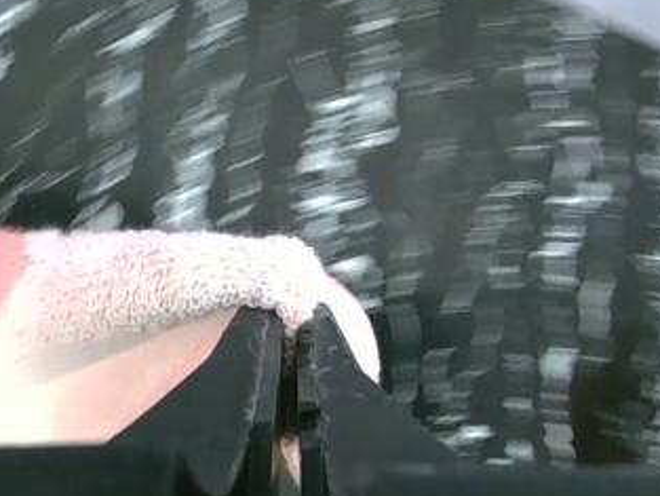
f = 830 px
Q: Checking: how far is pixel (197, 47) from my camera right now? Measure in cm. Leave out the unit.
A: 59.8
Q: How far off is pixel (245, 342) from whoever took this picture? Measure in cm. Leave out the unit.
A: 11.4
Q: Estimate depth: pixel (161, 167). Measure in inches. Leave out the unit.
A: 22.2
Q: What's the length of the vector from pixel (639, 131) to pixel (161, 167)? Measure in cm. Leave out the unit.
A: 46.1
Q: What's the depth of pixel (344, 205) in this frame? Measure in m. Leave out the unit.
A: 0.617
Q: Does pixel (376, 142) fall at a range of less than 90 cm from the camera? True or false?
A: True.
